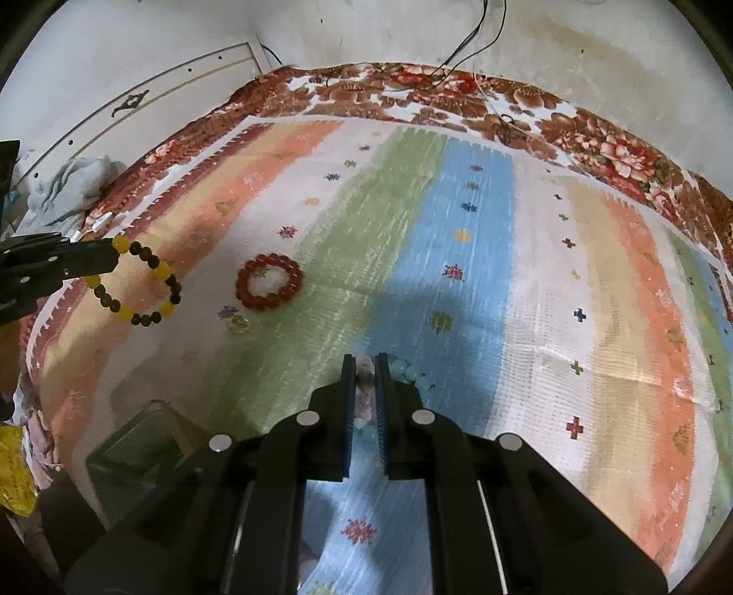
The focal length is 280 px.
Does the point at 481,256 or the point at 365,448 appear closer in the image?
the point at 365,448

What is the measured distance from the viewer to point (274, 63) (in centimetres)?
84.1

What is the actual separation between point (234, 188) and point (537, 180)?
49.9cm

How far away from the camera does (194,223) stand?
13.60 inches

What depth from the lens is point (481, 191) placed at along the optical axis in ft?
1.160

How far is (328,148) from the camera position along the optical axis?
1.454 feet

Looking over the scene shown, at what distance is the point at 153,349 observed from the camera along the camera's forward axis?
0.222 m

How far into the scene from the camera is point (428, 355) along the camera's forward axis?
219mm

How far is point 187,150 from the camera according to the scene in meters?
0.531

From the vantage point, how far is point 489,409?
18.8 cm

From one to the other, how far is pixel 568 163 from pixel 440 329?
1.757 feet

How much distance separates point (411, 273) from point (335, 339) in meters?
0.097

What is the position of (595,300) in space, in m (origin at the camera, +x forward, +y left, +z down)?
(0.238, -0.255, 0.004)

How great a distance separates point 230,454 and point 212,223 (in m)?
0.361

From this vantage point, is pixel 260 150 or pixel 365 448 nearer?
pixel 365 448

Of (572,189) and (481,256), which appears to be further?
(572,189)

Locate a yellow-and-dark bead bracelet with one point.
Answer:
(142, 285)

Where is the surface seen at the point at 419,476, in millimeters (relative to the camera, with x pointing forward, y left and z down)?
(69, -15, 53)
